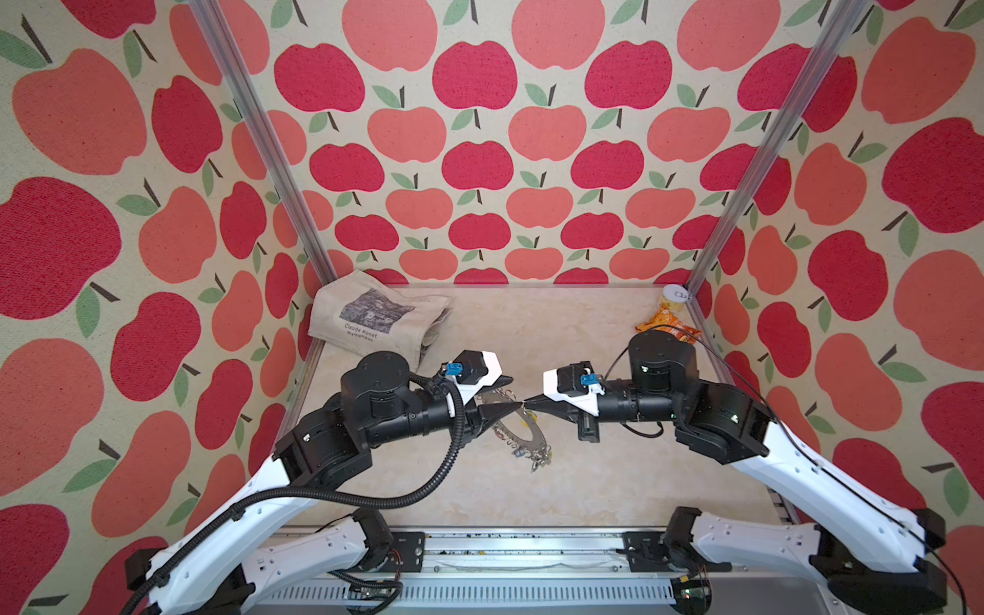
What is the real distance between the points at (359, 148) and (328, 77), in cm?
15.9
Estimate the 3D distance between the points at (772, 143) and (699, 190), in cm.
17.8
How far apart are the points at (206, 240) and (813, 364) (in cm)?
126.5
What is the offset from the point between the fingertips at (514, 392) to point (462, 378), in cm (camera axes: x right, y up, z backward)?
-6.5, 3.7, 11.5
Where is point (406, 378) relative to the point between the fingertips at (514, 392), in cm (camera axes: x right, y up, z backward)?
-12.4, 4.0, 13.4
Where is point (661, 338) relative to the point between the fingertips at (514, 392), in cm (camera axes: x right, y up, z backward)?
16.9, 8.1, 9.2
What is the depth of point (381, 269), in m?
1.236
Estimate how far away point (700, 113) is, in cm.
87.7
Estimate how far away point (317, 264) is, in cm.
118.4
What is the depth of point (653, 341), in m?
0.444
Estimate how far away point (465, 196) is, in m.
1.051
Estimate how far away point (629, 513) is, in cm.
80.4
